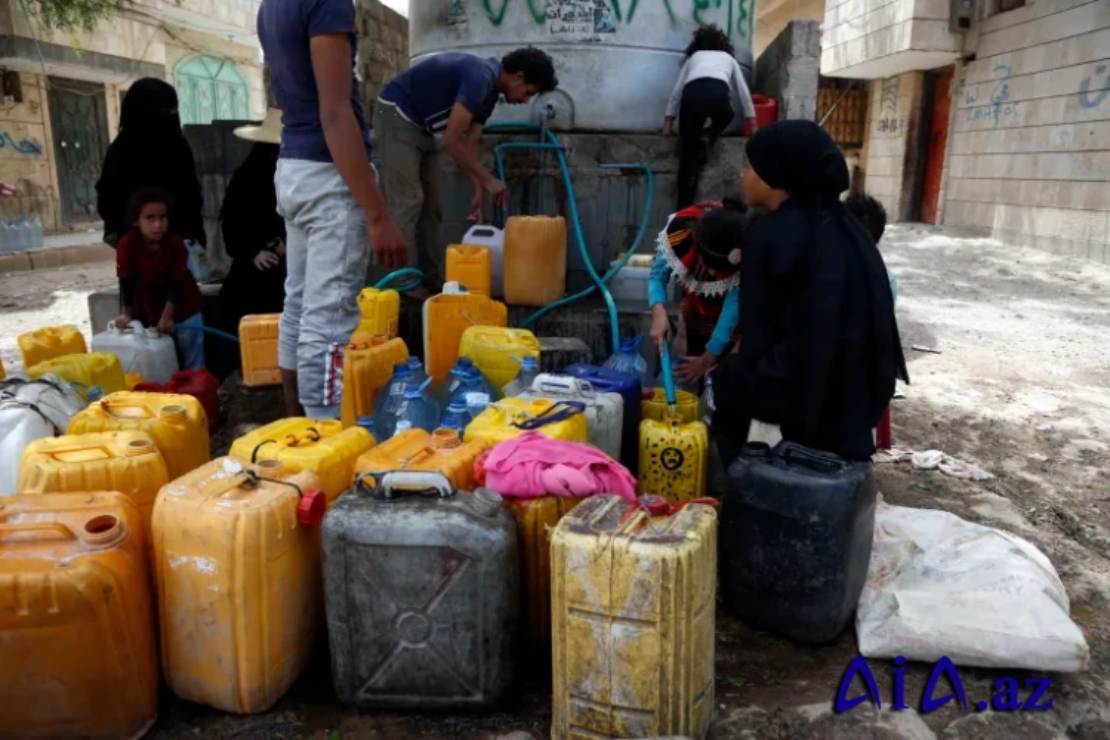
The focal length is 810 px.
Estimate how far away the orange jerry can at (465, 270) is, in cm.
496.5
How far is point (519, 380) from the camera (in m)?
3.463
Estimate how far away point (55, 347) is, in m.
4.113
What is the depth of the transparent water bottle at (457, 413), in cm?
316.8
